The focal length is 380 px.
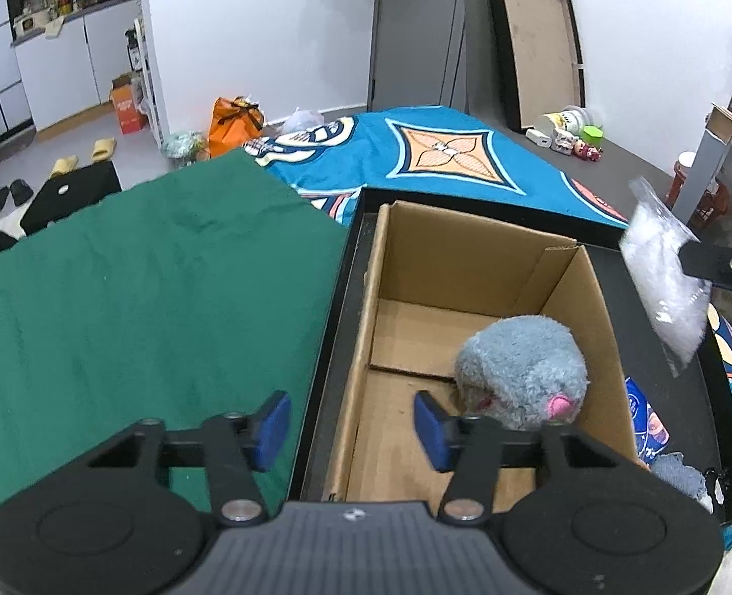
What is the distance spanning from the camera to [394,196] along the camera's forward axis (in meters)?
0.385

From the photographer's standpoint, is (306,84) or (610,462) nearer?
(610,462)

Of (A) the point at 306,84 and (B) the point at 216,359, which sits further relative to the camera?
(A) the point at 306,84

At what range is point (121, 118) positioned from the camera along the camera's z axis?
4.688ft

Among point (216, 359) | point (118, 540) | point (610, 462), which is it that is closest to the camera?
point (118, 540)

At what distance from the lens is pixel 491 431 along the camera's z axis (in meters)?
0.091

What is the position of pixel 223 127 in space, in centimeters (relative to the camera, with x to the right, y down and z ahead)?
(-47.4, -57.7, 112.9)

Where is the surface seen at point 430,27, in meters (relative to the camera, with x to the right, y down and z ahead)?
(0.237, -0.967, 1.097)

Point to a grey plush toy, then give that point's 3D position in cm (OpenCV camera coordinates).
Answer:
(525, 372), at (8.4, 3.9, 18.6)

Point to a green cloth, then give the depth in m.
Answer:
[128, 294], 0.315 m

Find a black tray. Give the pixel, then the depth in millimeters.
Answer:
(338,294), 296 millimeters

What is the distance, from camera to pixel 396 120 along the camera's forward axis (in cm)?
57.7

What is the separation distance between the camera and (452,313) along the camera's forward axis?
0.298 m

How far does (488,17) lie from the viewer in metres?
0.577

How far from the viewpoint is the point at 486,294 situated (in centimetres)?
28.4

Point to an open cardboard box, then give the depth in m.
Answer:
(461, 273), 0.274 m

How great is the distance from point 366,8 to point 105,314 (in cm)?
153.6

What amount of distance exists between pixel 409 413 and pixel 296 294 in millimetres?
146

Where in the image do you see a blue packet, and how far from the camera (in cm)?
[644, 420], 22.8 cm

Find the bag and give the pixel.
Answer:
(664, 268)

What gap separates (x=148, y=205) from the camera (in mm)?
407

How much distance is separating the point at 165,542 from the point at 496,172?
0.532 meters

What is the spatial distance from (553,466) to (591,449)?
0.056 feet
